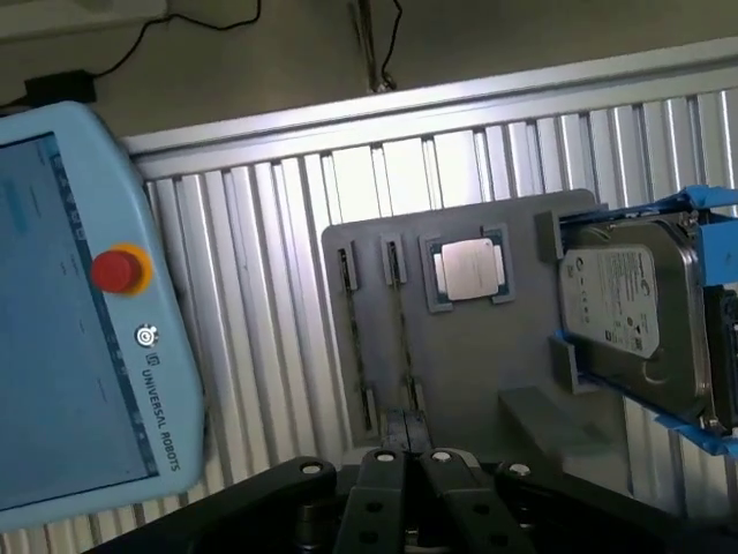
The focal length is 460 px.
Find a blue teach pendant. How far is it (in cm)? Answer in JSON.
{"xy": [70, 324], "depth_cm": 33.3}
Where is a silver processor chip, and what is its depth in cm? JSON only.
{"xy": [469, 271], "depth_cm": 33.1}
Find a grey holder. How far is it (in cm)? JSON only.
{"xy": [506, 347], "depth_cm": 34.7}
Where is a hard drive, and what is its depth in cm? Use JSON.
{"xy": [629, 305], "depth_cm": 24.6}
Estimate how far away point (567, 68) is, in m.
0.34
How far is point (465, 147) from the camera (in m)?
0.35
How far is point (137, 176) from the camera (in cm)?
33.0
